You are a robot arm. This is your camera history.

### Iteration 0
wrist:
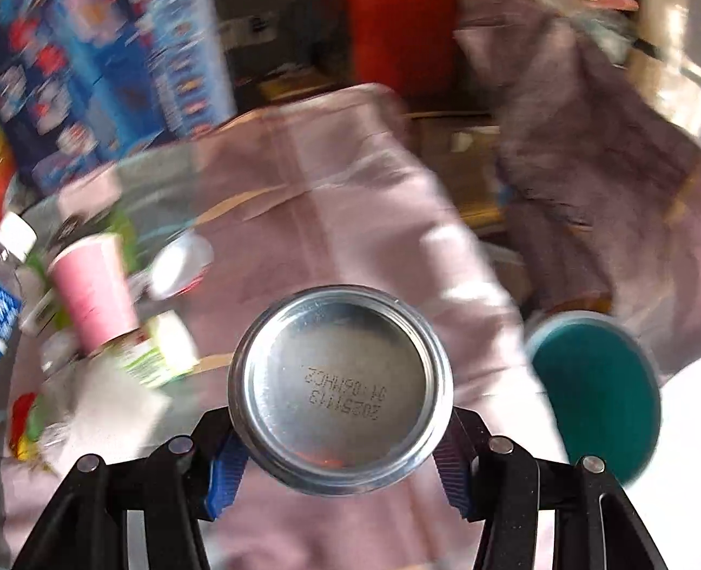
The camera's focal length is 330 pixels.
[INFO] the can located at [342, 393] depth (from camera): 7.5 cm
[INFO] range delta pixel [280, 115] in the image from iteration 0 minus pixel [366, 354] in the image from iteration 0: 38.2 cm

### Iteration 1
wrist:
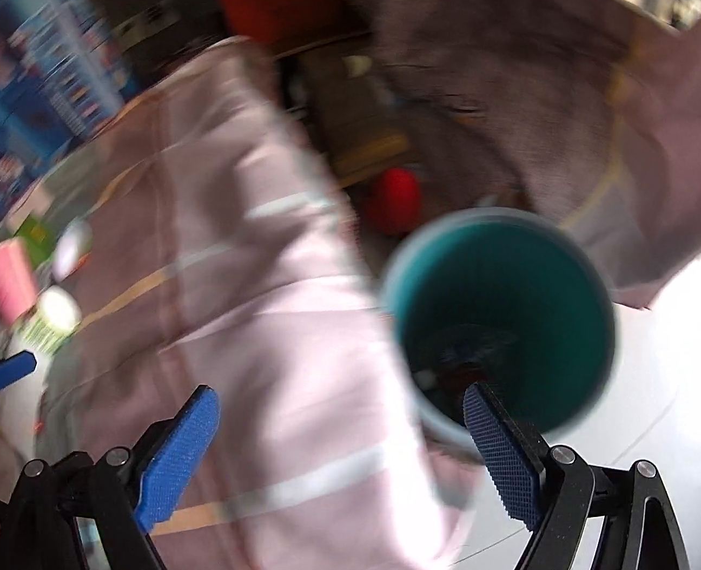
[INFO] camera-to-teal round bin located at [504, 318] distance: 43.0 cm

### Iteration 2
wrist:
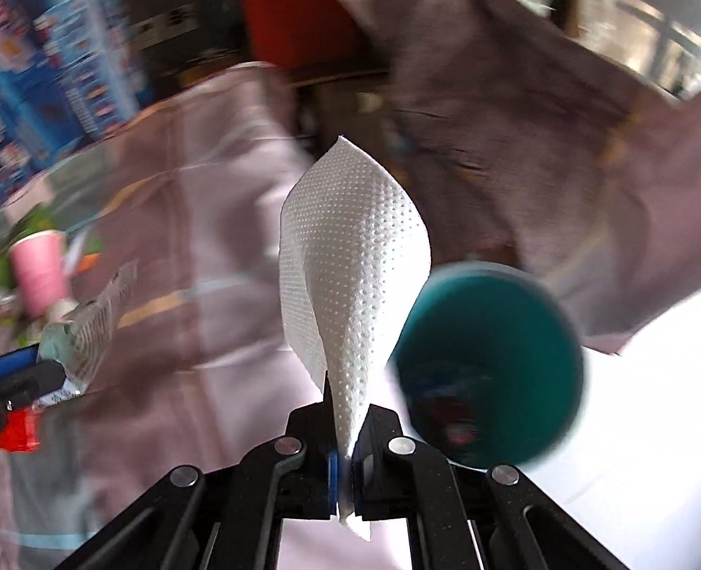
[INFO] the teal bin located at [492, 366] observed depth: 46.2 cm
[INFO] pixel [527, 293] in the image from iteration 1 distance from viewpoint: 37.5 cm
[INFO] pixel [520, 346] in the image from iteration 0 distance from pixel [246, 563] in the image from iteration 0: 27.1 cm
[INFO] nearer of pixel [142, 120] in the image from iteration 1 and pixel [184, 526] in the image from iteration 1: Pixel [184, 526] in the image from iteration 1
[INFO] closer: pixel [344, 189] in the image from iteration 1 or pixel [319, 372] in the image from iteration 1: Pixel [319, 372] in the image from iteration 1
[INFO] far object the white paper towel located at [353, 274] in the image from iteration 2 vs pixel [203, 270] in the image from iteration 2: Pixel [203, 270] in the image from iteration 2
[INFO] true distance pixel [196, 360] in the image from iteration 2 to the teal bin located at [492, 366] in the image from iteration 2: 41.0 cm
